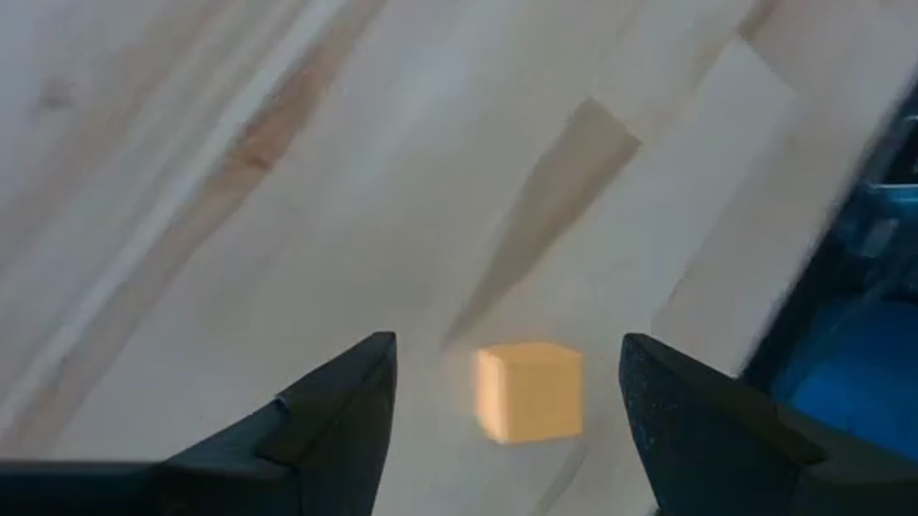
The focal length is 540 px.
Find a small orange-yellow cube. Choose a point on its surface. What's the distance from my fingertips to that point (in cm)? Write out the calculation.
Where the fingertips would meet: pixel (518, 361), depth ≈ 11.0 cm
Small orange-yellow cube: pixel (527, 390), depth ≈ 18.3 cm
Forward = object depth - fingertip depth = 18.3 - 11.0 = 7.3 cm
Right of the fingertips ≈ 1.0 cm
Down from the fingertips ≈ 2.3 cm
Distance = √(forward² + right² + down²) = √(7.3² + 1.0² + 2.3²) = 7.7 cm
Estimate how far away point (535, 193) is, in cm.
21.3
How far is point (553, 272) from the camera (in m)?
0.216
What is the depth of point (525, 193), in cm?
21.2
